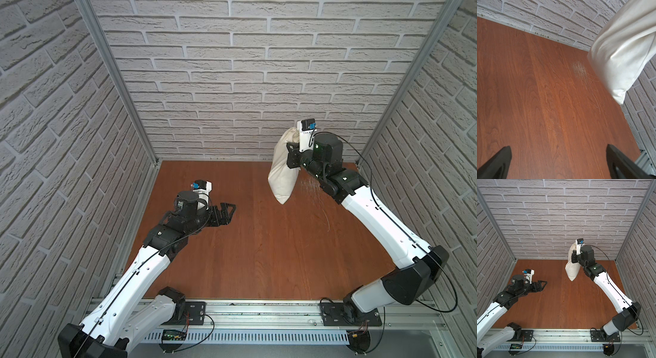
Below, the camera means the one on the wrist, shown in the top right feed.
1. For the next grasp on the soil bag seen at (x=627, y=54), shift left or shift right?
The soil bag seen at (x=627, y=54)? right.
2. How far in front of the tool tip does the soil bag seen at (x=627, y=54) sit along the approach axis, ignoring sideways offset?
Roughly 13.7 centimetres ahead of the tips.
